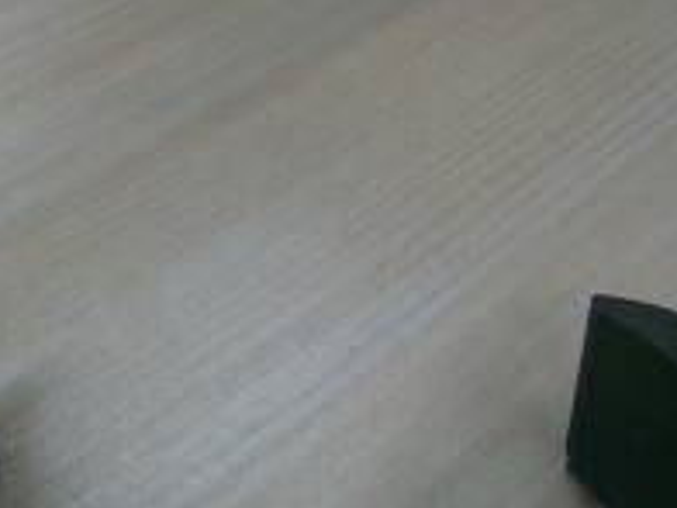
Between the spot at pixel (633, 416) and the spot at pixel (419, 419), the lens is nearest to the spot at pixel (633, 416).
Seen from the camera, of the spot at pixel (215, 247) and the spot at pixel (644, 457) the further one is the spot at pixel (215, 247).
From the lens, the spot at pixel (50, 419) is about 4 inches away.
